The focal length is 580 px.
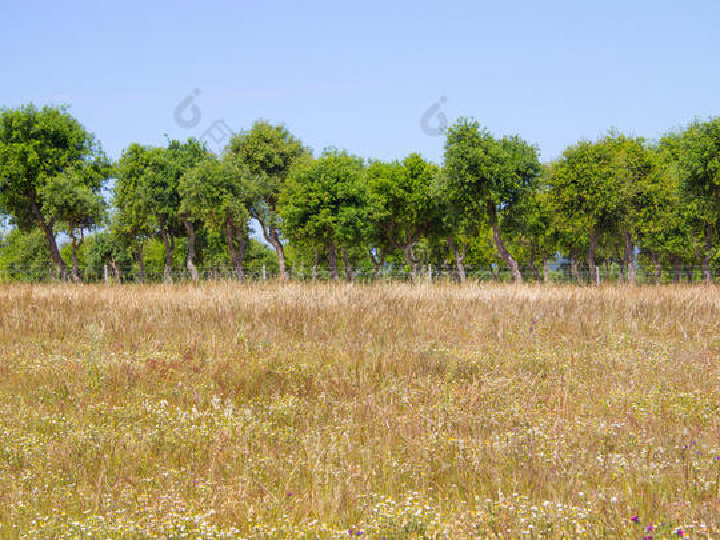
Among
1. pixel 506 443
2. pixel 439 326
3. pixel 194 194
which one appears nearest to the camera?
pixel 506 443

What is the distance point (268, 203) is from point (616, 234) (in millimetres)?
34084

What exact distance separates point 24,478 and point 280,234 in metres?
58.7

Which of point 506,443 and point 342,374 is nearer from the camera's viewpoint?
point 506,443

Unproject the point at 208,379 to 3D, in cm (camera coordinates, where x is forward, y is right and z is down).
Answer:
(682, -177, 128)

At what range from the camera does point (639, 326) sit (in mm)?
10499

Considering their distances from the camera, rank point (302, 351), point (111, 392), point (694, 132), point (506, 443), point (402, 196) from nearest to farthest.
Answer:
point (506, 443) < point (111, 392) < point (302, 351) < point (694, 132) < point (402, 196)

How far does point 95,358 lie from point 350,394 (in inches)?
140

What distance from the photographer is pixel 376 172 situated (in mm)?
61811

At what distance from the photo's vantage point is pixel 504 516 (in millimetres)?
3354

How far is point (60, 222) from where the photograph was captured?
162 ft

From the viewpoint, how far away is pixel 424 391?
6178 millimetres

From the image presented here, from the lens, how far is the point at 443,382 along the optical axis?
6772 mm

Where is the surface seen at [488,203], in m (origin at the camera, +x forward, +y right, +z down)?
(43.04, 9.44, -4.90)

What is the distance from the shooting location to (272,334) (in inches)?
355

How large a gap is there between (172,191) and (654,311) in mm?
47579

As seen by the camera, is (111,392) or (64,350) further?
(64,350)

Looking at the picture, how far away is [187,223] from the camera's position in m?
53.5

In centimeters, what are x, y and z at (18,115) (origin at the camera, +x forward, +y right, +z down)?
(4594, -2711, -1226)

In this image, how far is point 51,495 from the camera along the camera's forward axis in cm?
386

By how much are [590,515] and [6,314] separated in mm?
10394

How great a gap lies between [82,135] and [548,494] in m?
53.0
